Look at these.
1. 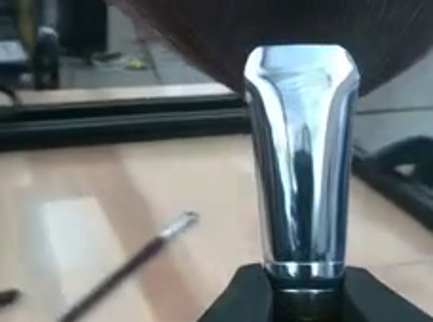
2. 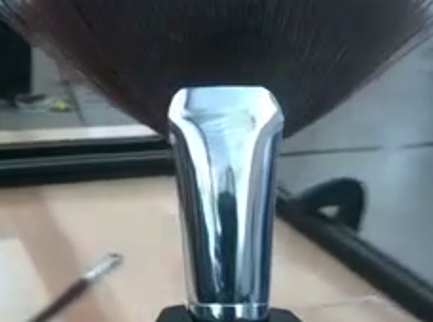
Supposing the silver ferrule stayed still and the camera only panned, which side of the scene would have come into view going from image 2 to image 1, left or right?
left
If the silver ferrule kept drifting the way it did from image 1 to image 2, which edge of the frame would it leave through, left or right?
left
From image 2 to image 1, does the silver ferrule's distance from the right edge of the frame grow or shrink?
shrink
